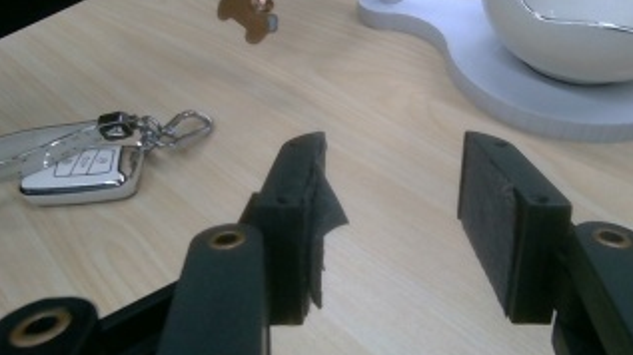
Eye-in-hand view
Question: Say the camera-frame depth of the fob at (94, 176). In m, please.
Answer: about 0.245 metres

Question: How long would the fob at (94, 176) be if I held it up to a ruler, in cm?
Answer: about 6.6 centimetres

